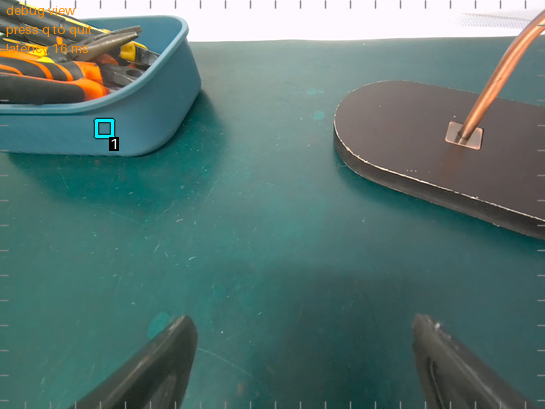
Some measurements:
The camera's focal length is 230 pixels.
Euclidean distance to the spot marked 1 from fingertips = 23.5 cm
